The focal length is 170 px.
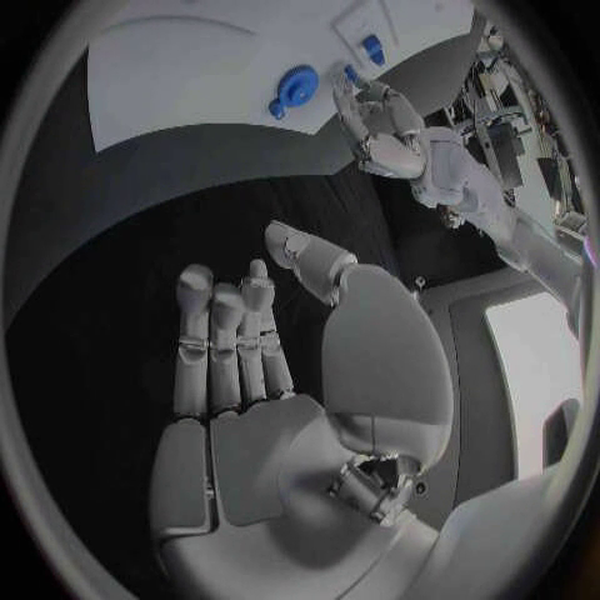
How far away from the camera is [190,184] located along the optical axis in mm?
244

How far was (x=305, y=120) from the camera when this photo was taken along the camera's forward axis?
0.249 meters

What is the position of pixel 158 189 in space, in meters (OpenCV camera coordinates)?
(-0.221, -0.141, 0.193)

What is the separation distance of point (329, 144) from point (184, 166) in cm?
39.0

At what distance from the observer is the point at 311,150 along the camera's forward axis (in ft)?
1.287

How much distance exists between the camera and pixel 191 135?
154mm

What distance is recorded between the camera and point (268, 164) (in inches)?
13.81

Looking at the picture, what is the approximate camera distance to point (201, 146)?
0.603ft

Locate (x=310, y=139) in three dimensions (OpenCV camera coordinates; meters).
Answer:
(0.036, -0.307, 0.331)

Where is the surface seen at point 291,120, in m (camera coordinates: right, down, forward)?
(-0.007, -0.255, 0.234)

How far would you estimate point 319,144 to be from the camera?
37.4cm

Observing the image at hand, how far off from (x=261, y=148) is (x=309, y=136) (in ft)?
0.403

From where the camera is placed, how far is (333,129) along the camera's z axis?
0.324 m

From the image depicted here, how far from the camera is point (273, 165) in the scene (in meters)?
0.370
